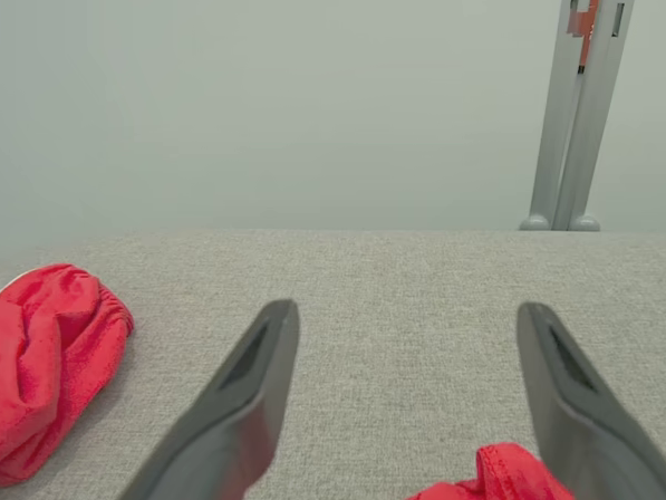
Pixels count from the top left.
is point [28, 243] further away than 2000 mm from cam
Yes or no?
no
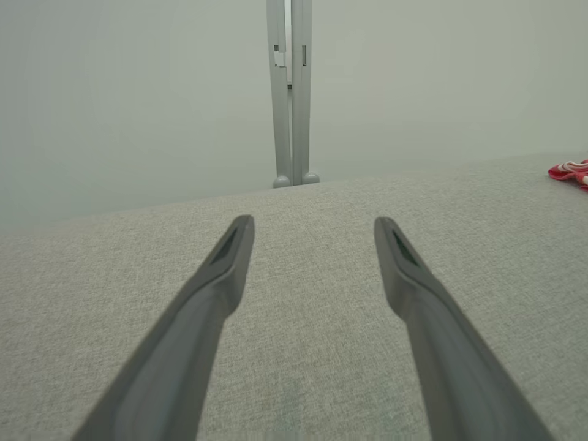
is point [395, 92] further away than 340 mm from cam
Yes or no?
yes
